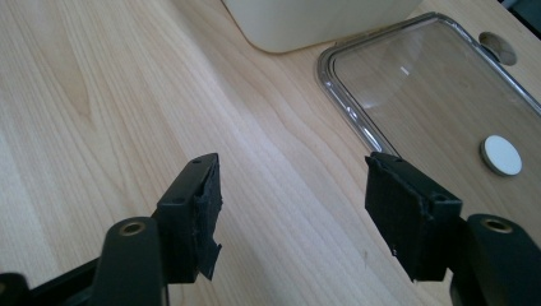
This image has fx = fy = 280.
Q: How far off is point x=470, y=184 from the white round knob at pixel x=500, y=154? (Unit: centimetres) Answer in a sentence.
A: Taking depth into account, the white round knob at pixel x=500, y=154 and point x=470, y=184 are 4.4cm apart.
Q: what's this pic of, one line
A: An open black gripper above a pale wood-look tabletop with a cream container and a transparent rimmed piece nearby.
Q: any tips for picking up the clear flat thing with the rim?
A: Grip it lightly by its raised rim, since the smooth clear plastic could slip or scratch.
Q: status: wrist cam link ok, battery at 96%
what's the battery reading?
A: 96%
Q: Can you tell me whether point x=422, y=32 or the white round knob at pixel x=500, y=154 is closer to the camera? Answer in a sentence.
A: Point x=422, y=32 and the white round knob at pixel x=500, y=154 differ in depth, and the closer of them is the white round knob at pixel x=500, y=154.
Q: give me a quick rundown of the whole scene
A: Two black gripper fingers are open over a light wood-grain surface. At the top is the lower part of an off-white container, and to the right is a clear rimmed panel. A white disc and a greyish round piece are also on the right.
